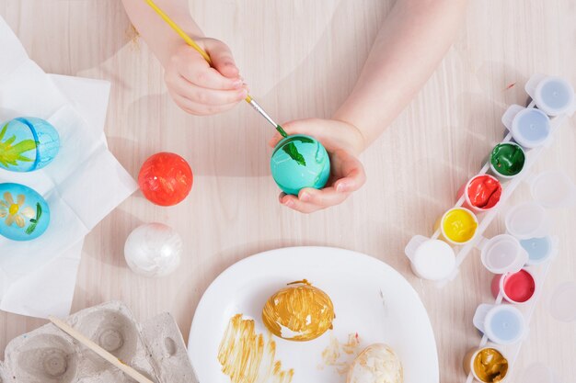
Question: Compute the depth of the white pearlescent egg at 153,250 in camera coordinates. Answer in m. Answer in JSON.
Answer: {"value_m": 0.742}

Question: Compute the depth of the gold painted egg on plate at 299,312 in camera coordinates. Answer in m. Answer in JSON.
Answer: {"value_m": 0.734}

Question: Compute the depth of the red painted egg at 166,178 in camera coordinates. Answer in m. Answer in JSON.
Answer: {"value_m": 0.745}

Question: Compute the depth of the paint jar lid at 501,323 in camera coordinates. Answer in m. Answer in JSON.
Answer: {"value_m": 0.770}

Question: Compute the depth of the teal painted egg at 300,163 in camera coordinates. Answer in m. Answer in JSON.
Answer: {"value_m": 0.694}

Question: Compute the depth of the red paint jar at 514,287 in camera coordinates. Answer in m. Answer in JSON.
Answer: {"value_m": 0.785}

